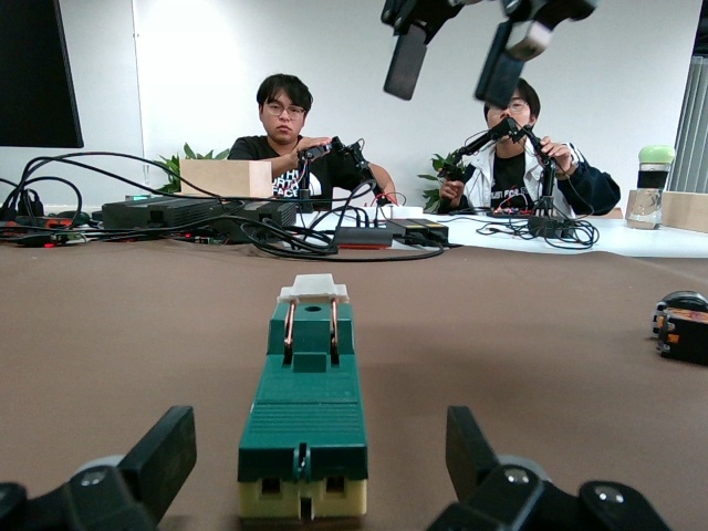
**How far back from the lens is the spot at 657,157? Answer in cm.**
111.5 centimetres

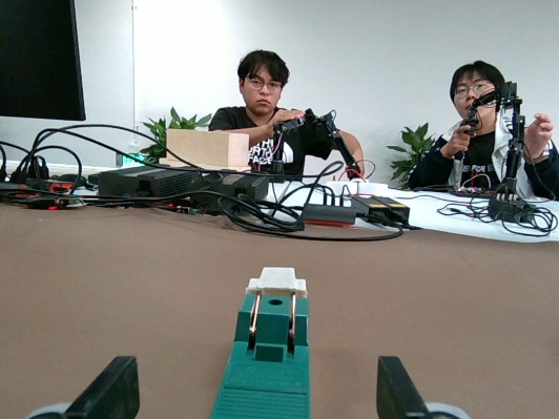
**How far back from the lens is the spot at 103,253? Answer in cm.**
46.8 centimetres

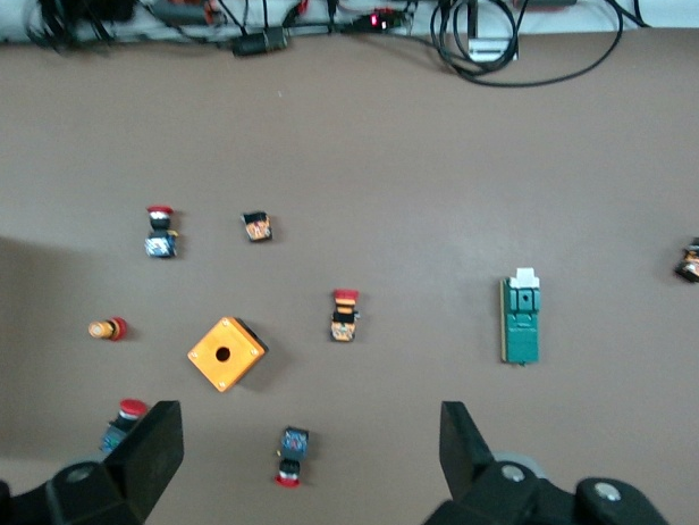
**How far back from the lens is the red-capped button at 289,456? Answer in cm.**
63.0 centimetres

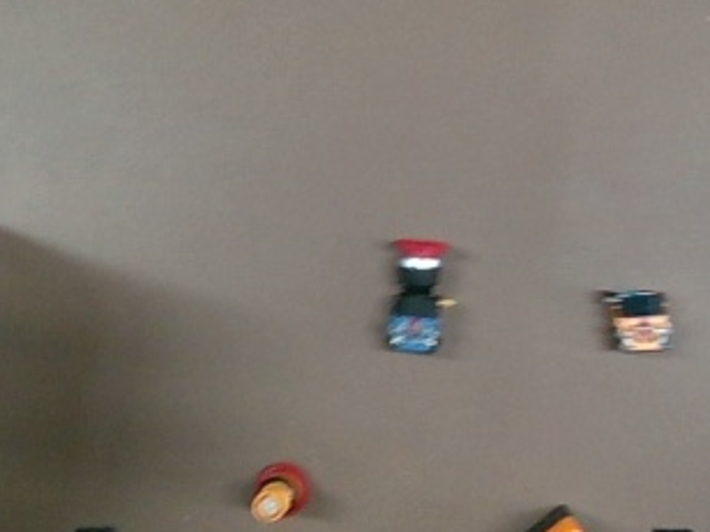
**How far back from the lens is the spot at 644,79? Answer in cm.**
62.8 centimetres

